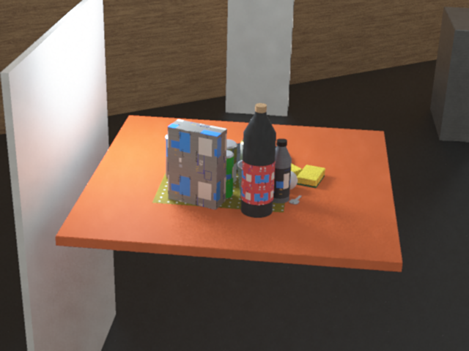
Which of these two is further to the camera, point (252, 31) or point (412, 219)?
point (252, 31)

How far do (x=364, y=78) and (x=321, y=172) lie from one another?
12.121 ft

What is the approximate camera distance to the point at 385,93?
5.809 metres

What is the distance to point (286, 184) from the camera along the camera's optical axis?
236.4 centimetres

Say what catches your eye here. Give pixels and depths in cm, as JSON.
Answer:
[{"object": "sponge", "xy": [311, 176], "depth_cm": 248.7}]

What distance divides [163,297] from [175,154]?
4.209ft

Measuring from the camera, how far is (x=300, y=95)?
5.725 metres

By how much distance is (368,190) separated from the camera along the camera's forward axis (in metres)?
2.474

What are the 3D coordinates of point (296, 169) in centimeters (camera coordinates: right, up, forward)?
(18.5, 1.9, 252.7)

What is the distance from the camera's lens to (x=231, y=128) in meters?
2.886

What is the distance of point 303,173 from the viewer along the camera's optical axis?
250.4 cm

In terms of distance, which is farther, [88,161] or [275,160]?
[88,161]

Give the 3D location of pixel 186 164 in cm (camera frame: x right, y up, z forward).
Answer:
(-13.2, 2.9, 232.1)

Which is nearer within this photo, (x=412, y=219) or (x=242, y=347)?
(x=242, y=347)

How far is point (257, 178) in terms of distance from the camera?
7.383ft

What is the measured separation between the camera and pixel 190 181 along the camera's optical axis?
233.8cm

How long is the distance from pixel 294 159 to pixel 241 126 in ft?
1.049

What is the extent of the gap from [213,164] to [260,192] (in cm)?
14.8
